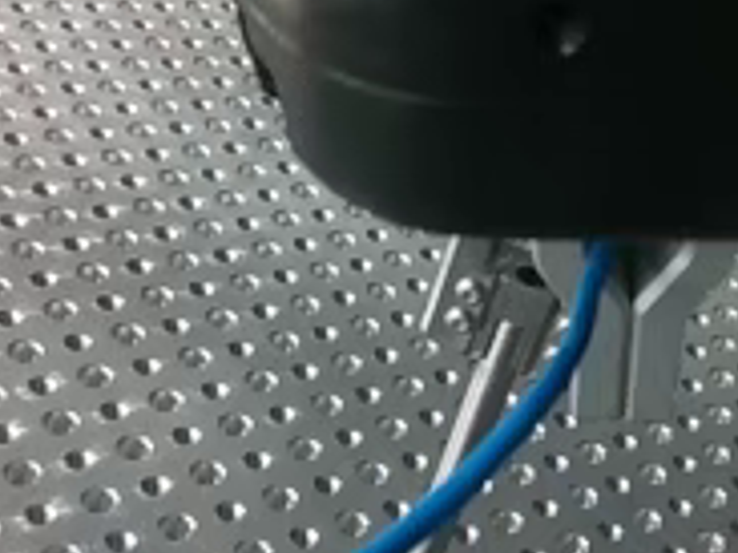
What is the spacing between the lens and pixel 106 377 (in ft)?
1.162

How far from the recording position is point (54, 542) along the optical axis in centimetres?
30.5

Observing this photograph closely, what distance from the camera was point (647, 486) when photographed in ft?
1.190

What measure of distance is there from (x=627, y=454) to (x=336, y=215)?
0.444 feet

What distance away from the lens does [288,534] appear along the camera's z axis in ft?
1.050

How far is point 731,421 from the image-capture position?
395 millimetres

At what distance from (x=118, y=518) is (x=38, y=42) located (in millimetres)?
232

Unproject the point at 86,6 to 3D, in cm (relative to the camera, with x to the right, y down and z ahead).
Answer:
(-11.0, -10.7, 51.3)

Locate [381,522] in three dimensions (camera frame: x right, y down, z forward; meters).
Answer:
(0.003, 0.066, 0.329)

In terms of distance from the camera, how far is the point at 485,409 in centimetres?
23.8

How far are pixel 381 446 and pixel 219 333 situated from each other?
62 millimetres

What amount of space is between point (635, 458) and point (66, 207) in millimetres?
197

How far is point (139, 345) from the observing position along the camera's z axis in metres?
0.364

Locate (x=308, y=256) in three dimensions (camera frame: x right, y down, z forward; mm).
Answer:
(-20, -7, 415)

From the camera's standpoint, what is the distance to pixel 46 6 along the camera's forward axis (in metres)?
0.505

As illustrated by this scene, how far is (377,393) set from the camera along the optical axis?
1.216 feet
